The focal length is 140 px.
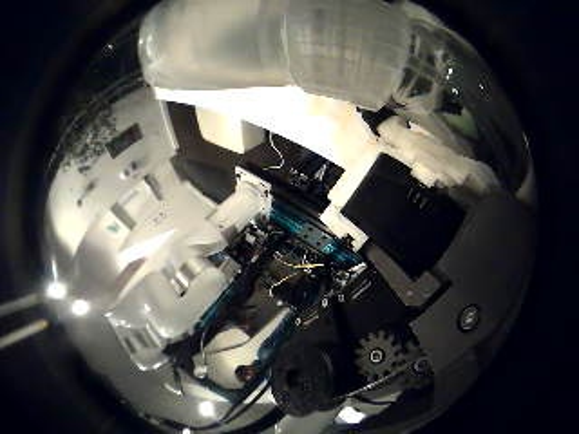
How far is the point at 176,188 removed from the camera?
3.32 metres

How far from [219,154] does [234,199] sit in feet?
5.69

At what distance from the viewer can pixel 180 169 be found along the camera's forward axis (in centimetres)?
307.5

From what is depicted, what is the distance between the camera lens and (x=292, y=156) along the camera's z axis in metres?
1.11

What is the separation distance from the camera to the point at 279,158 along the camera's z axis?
1.18m

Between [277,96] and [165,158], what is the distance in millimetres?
3721

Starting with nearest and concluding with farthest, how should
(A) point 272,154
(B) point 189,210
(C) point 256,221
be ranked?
(C) point 256,221, (A) point 272,154, (B) point 189,210

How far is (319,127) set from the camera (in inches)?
9.93

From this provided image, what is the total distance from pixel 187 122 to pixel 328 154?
8.573 feet

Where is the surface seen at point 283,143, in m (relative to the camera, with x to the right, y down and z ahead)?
(-0.020, -0.576, 1.053)

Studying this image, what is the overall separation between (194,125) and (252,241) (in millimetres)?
2221

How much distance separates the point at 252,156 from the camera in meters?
1.37

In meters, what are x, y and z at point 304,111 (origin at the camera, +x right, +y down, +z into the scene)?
(0.040, -0.214, 0.243)

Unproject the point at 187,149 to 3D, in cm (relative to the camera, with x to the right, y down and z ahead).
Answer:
(-196.1, -129.1, 219.8)

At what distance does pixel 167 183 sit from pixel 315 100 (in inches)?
171.48

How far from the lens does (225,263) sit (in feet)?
1.71

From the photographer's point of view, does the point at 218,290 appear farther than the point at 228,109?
No

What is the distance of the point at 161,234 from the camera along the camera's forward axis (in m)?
2.71

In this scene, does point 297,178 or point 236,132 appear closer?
point 297,178

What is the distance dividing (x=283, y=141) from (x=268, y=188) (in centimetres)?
85.4

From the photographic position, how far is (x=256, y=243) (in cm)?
57.3

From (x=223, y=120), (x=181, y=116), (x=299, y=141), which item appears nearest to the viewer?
(x=299, y=141)

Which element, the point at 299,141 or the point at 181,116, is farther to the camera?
the point at 181,116
